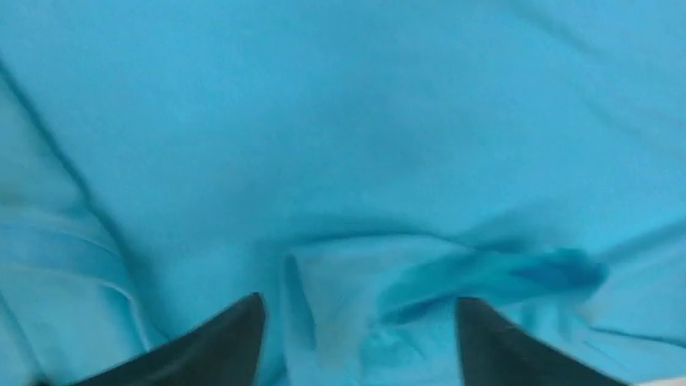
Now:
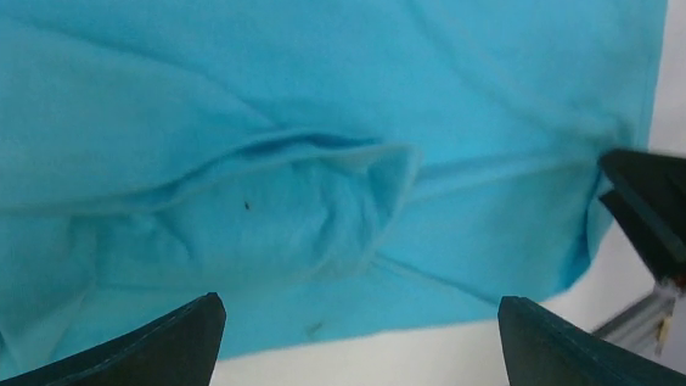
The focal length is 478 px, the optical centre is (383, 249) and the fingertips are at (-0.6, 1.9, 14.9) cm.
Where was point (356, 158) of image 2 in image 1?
[545, 261]
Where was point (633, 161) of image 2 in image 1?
out of view
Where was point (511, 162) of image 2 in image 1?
out of view
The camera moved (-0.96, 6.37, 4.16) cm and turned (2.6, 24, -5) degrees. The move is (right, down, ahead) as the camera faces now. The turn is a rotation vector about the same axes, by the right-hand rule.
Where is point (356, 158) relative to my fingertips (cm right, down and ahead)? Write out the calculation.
In image 1: (545, 261)
Lens distortion: small
Corrected for the turn = (545, 261) rotated by (-2.6, -24, 5) degrees = (337, 287)
Disparity in y = 287 - 158 = 129 px
Pixels from centre = 287 - 249 = 38 px
Depth = (focal length * move down - pixels from centre * move ahead) / disparity = (478 * 6.37 - 38 * 4.16) / 129 = (3044.86 - 158.08) / 129 = 2886.78 / 129 = 22.4 cm
Right of the camera = (x - centre x) * depth / focal length = (356 - 383) * 22.4 / 478 = -1.3 cm
Down from the camera = (y - centre y) * depth / focal length = (158 - 249) * 22.4 / 478 = -4.3 cm
From the fingertips = (right, down, depth) - fingertips = (-1.3, -4.3, 22.4) - (-0.6, 1.9, 14.9) = (-0.7, -6.2, 7.5) cm
Between the fingers? no
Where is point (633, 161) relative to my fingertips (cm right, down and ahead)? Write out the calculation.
In image 1: out of view, so can't triangulate
Depth by eye ~ 28.5 cm
Right of the camera = (x - centre x) * depth / focal length = (633 - 383) * 28.5 / 478 = 14.9 cm
Down from the camera = (y - centre y) * depth / focal length = (161 - 249) * 28.5 / 478 = -5.2 cm
From the fingertips = (right, down, depth) - fingertips = (14.9, -5.2, 28.5) - (-0.6, 1.9, 14.9) = (15.5, -7.1, 13.6) cm
Between the fingers? no
